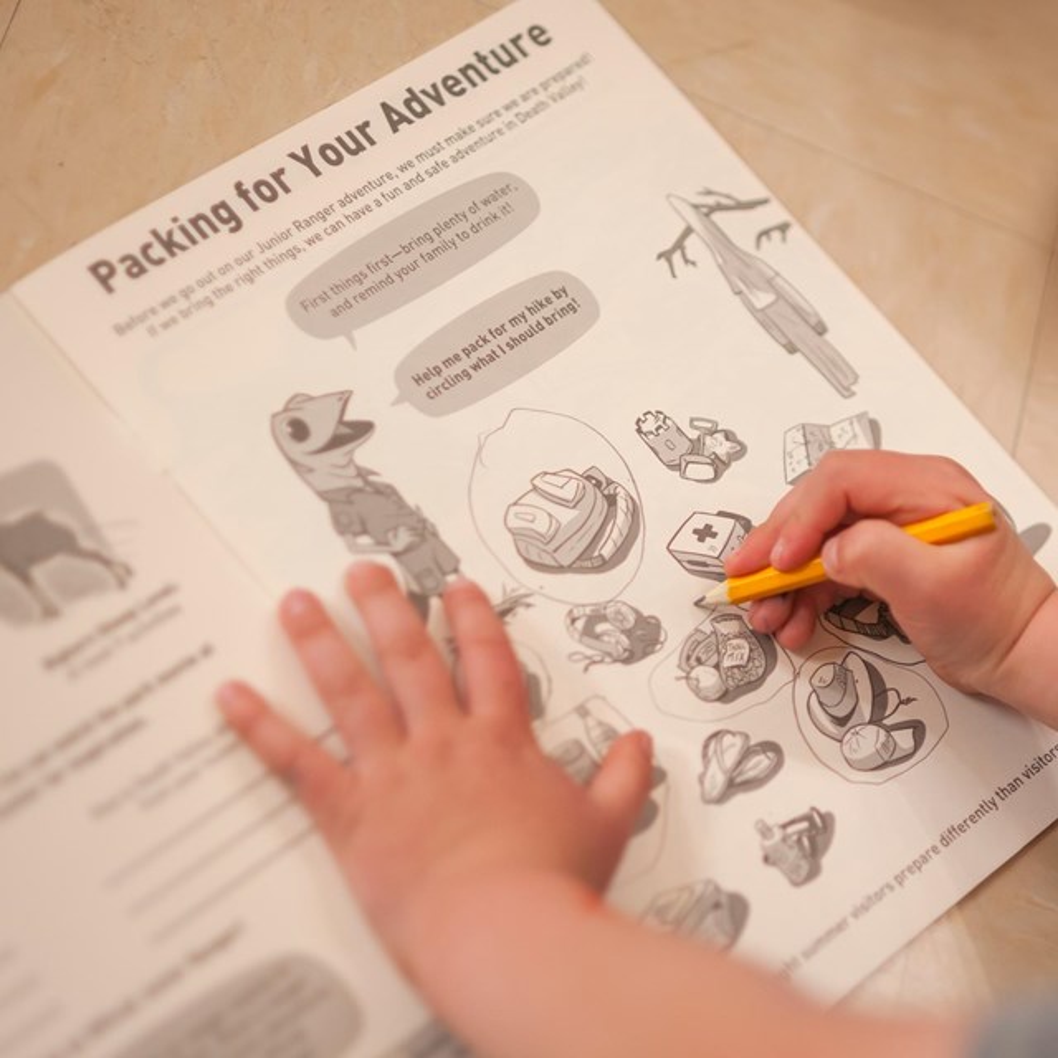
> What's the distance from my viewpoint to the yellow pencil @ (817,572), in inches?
It's about 18.0 inches away.
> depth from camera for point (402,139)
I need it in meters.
I'd estimate 0.500 meters.
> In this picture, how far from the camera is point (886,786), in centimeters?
Its depth is about 45.7 centimeters.
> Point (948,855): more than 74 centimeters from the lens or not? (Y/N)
N
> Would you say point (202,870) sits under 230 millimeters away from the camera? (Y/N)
N
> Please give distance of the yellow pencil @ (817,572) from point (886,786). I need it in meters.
Estimated: 0.064 meters.
